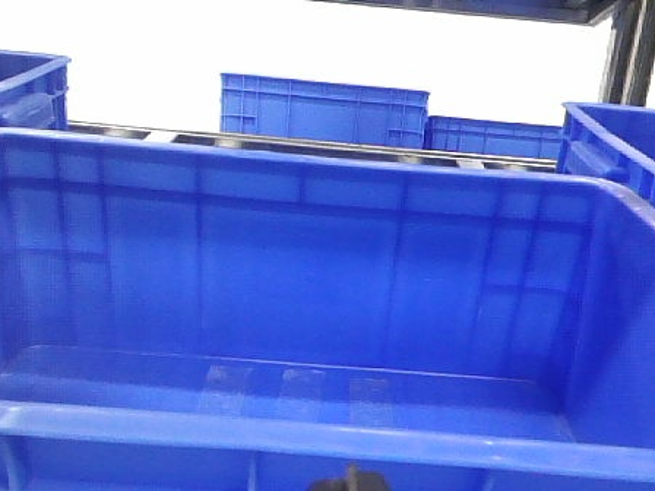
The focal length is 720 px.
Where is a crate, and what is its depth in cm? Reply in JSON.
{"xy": [258, 105], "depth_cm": 152.8}
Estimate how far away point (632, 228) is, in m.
0.43
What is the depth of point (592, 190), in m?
0.48
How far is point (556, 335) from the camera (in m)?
0.53
